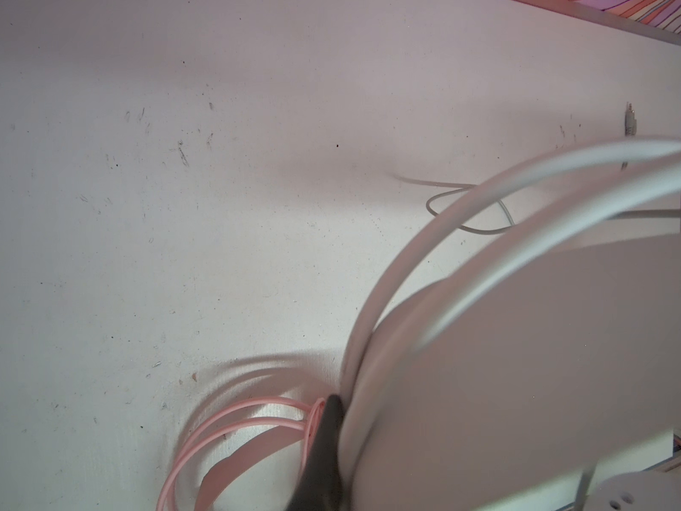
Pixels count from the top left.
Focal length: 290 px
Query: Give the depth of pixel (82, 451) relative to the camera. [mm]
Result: It's roughly 262 millimetres from the lens.
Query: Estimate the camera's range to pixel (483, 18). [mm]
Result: 360 millimetres, roughly.
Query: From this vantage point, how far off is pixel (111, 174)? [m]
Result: Somewhere near 0.256 metres.
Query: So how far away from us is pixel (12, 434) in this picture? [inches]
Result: About 9.7 inches from the camera.
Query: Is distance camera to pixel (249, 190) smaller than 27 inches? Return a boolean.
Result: true
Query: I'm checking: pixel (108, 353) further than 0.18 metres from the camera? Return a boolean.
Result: true
